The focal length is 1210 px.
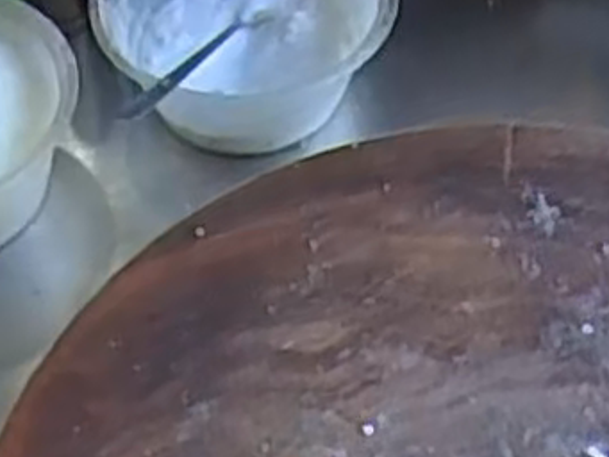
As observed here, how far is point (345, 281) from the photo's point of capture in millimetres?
549

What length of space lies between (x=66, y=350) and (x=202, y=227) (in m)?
0.088

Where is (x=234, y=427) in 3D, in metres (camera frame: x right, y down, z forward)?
(-0.029, 0.083, 0.505)

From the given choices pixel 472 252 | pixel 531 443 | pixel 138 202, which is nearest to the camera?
pixel 531 443

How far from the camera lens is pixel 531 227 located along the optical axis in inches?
22.32

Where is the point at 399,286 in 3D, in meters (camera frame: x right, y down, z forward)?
(0.042, 0.026, 0.548)

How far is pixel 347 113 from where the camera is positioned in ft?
2.396

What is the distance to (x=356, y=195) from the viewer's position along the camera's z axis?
579 mm

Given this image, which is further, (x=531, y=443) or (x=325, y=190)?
(x=325, y=190)

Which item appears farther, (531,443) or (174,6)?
(174,6)

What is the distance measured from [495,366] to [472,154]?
0.117 metres

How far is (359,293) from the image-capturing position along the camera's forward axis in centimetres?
54.6

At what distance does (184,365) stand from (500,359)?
135 millimetres

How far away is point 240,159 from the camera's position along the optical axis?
27.49 inches

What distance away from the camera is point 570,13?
0.774m

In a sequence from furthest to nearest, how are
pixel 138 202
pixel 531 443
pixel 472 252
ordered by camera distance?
pixel 138 202, pixel 472 252, pixel 531 443

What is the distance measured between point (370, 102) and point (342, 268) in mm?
209

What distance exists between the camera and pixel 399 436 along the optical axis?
1.660 ft

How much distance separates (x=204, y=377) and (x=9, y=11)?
0.272m

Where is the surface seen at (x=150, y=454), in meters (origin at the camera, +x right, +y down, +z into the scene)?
(-0.063, 0.093, 0.494)

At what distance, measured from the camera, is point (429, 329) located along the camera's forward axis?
536 millimetres

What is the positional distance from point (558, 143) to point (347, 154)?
0.100m

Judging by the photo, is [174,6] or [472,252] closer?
[472,252]
